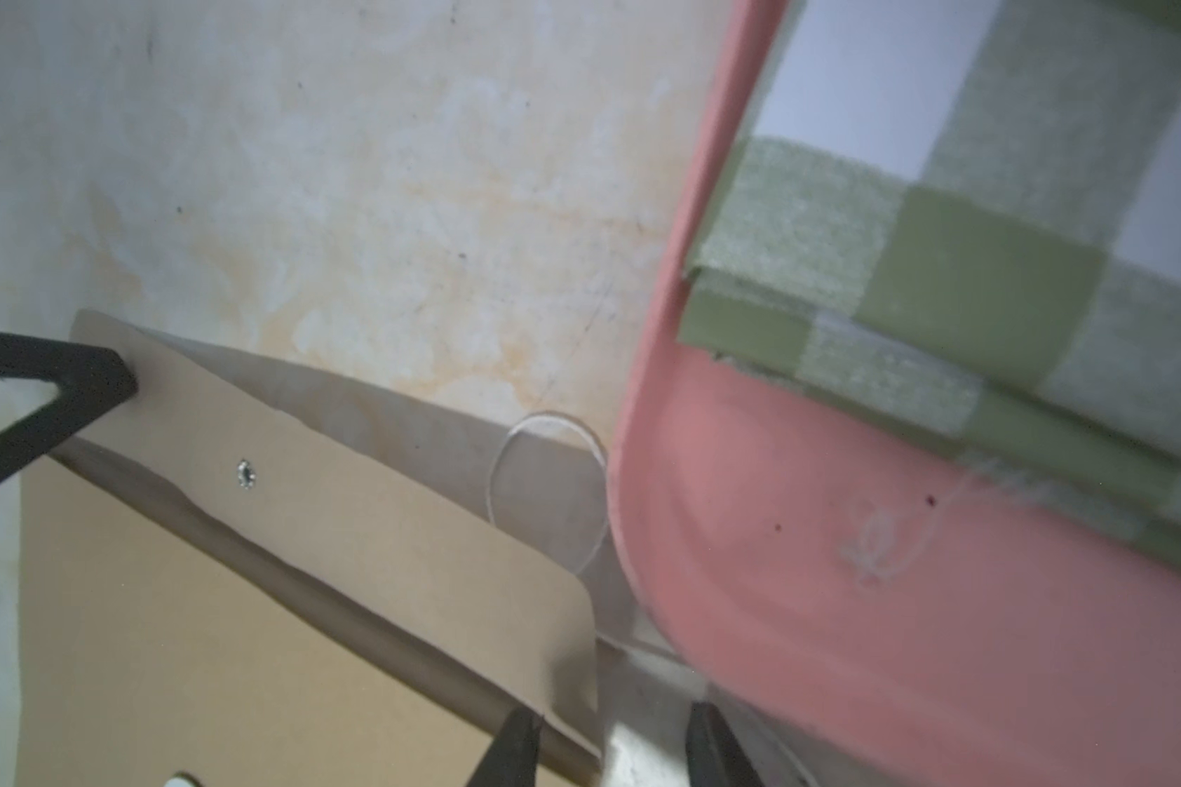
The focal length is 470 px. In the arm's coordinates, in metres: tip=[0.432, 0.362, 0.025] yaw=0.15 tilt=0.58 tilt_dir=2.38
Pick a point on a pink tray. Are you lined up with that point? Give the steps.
Pink tray: pixel (860, 620)
Where the gripper would land: (627, 702)
Offset right in the image ~ 0.043 m
Offset up in the image ~ 0.024 m
Image right, in the arm's axes = (cos(yaw), sin(yaw)) = (cos(0.15), sin(0.15)) = (0.989, 0.149)
Image up, in the arm's axes = (-sin(yaw), cos(yaw)) = (-0.149, 0.989)
Move = offset right * image right + offset up * image up = 0.043 * (0.989, 0.149) + 0.024 * (-0.149, 0.989) = (0.039, 0.030) m
Goal = tip + move = (0.432, 0.362) + (0.039, 0.030) = (0.471, 0.392) m
Length of the move = sqrt(0.039**2 + 0.030**2) = 0.049 m
Lined up (within 0.02 m)? 0.049 >= 0.02, so no
